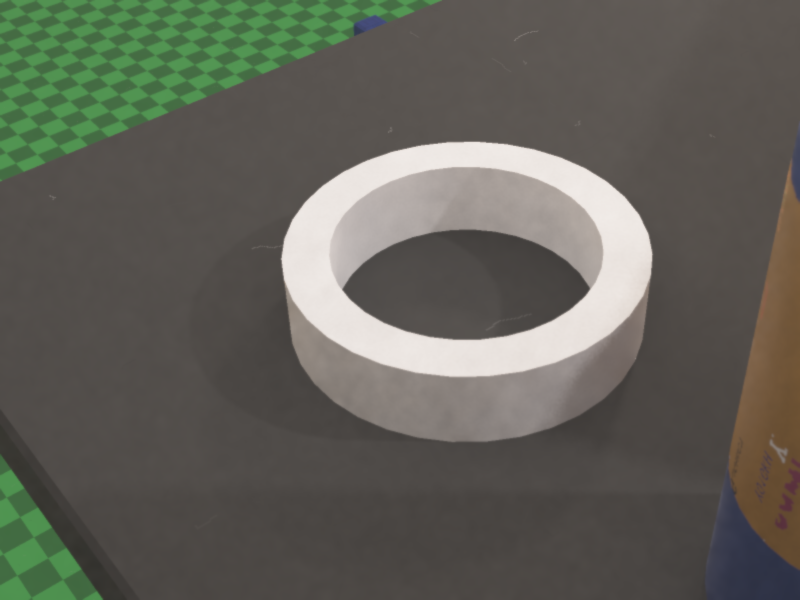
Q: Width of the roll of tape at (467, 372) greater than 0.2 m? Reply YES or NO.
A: NO
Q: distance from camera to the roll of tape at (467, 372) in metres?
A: 0.307 m
